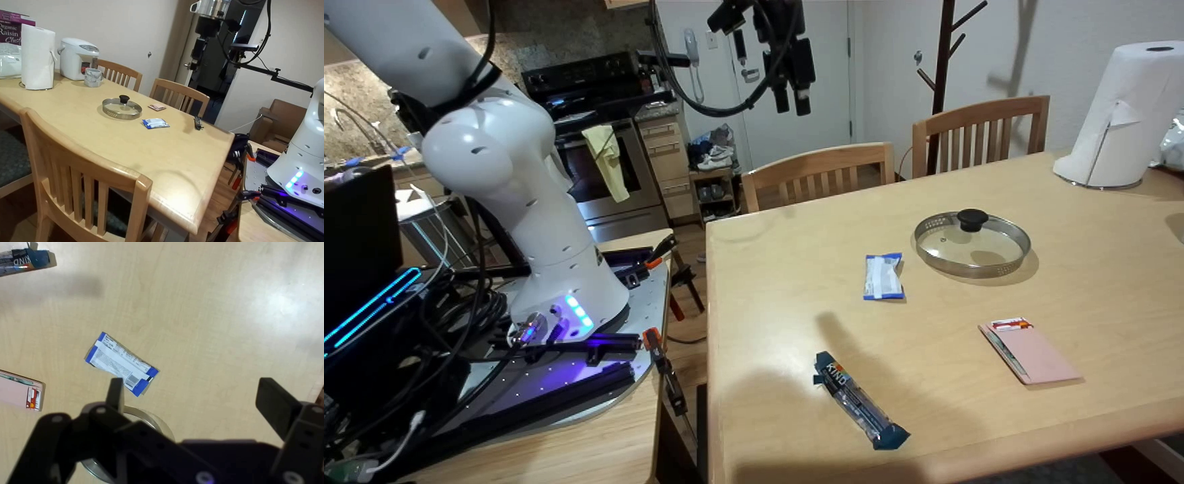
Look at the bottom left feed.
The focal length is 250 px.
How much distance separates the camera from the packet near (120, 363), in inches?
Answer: 19 inches
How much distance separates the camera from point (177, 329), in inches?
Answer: 19 inches
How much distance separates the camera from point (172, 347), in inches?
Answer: 19 inches
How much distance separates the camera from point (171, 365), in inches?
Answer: 20 inches
